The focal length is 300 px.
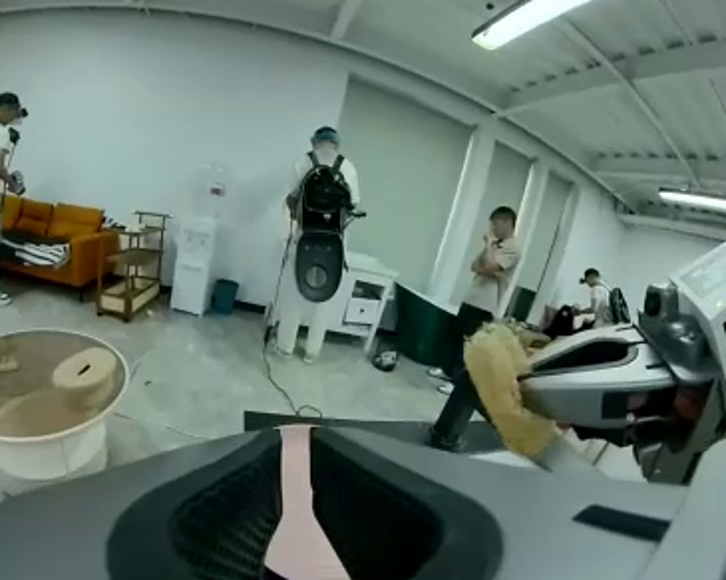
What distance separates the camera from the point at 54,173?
166.4 centimetres

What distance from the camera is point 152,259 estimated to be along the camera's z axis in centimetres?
199.8

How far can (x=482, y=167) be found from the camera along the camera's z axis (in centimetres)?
321.5

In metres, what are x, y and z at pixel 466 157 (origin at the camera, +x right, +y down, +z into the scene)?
(1.205, -1.466, 3.258)

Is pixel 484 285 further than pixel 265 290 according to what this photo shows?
No

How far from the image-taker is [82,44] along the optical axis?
141.3 cm

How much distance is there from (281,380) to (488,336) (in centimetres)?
181.2

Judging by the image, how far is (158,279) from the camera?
7.317ft

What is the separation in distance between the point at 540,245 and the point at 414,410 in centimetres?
317.2

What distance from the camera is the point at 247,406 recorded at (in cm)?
146.0

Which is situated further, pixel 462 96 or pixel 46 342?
pixel 462 96

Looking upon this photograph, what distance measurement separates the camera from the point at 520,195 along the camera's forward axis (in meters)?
3.659

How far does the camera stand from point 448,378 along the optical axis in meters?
2.585

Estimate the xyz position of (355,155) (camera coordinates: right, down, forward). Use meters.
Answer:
(-0.042, -1.301, 2.787)

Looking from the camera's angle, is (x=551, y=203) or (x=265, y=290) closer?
(x=265, y=290)

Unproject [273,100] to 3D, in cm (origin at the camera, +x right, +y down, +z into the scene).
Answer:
(-71.1, -167.0, 226.1)

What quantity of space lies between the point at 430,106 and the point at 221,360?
3.081m

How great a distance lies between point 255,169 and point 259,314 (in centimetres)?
135.3

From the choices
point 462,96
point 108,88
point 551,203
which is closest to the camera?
point 108,88

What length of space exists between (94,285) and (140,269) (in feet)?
1.442

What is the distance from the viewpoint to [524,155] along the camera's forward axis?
352.5 centimetres

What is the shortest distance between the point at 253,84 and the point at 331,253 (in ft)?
5.660

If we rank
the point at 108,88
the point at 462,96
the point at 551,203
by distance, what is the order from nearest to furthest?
the point at 108,88 → the point at 462,96 → the point at 551,203
